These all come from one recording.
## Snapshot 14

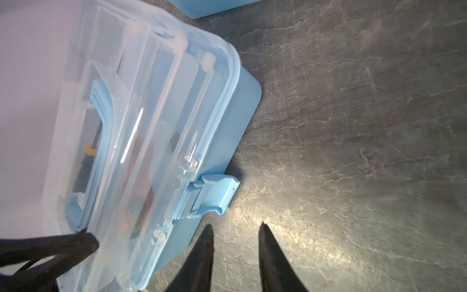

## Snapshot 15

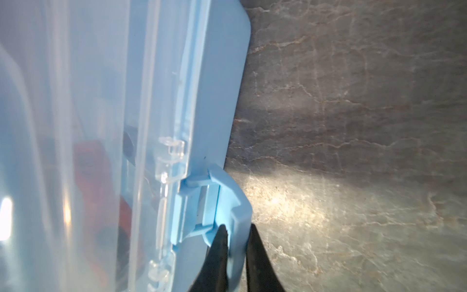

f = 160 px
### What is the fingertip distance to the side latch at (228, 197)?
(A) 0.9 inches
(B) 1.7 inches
A

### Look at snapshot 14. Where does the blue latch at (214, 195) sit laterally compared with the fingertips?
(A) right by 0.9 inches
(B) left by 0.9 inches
B

